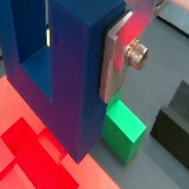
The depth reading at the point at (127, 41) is 118mm.
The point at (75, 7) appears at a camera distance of 114mm.
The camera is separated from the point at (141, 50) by 121mm.
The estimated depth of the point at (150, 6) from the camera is 103mm.
